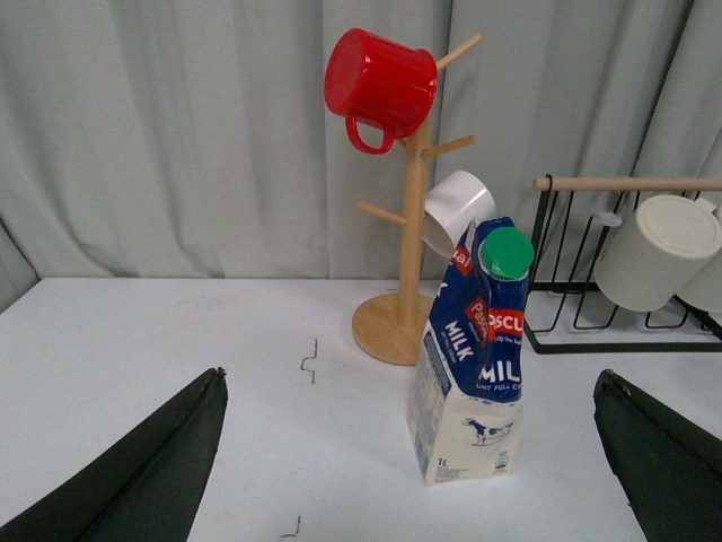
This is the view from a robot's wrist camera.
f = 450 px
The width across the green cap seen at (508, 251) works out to 30 millimeters.
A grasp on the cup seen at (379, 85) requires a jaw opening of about 87 millimeters.
